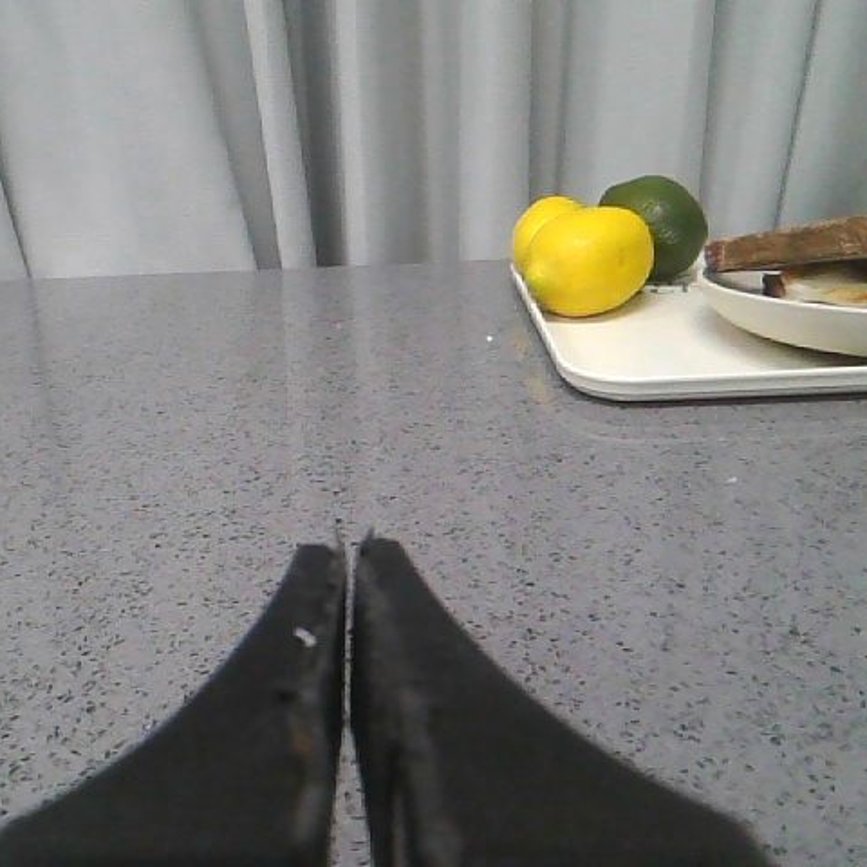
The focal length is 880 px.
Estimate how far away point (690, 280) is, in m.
0.58
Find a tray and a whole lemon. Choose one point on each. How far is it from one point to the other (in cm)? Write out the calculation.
Tray: at (663, 347), depth ~ 47.1 cm
Whole lemon: at (591, 257), depth ~ 49.8 cm
Gap across the image ~ 6.0 cm
Depth gap = 49.8 - 47.1 = 2.7 cm
Straight-line distance = sqrt(gap across the image**2 + depth gap**2) = sqrt(6.0**2 + 2.7**2) = 6.6 cm
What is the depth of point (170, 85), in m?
0.67
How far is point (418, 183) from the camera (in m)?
0.72
